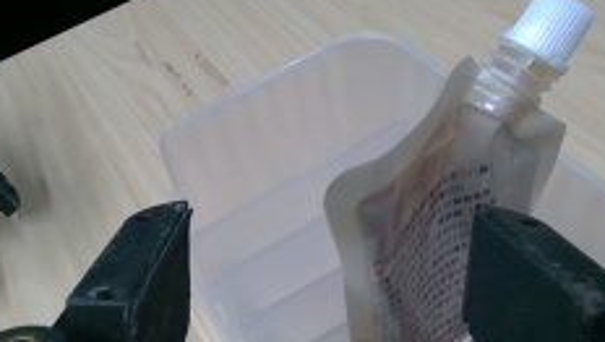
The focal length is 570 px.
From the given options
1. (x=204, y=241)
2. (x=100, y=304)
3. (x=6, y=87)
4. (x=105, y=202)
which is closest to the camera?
(x=100, y=304)

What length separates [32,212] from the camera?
36.0cm

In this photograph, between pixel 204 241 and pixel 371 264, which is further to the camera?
pixel 204 241

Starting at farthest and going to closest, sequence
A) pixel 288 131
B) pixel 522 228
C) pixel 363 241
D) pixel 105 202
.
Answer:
1. pixel 105 202
2. pixel 288 131
3. pixel 363 241
4. pixel 522 228

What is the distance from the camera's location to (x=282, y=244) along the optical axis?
25.8cm

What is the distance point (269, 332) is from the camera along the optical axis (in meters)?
0.233

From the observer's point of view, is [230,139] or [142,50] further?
[142,50]

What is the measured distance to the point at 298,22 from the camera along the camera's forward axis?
45.6cm

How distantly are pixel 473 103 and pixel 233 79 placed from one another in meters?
0.281

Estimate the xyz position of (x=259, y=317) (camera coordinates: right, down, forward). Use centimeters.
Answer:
(-1.8, 6.1, 23.2)

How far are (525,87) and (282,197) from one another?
0.136 m

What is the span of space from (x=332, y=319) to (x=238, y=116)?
10.5 cm

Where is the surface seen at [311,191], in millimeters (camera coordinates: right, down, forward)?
(4, 10, 276)

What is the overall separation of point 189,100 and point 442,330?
0.898 feet

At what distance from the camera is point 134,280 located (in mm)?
71

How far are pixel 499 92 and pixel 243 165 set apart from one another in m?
0.155

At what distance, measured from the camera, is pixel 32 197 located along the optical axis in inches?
14.55

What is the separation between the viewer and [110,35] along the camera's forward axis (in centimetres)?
48.3

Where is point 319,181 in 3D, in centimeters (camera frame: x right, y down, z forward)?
(0.8, 0.5, 27.7)

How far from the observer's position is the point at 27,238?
34.6 centimetres

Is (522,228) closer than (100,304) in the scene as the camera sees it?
No

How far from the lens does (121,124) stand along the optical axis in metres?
0.405

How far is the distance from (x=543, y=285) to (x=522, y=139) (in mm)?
103
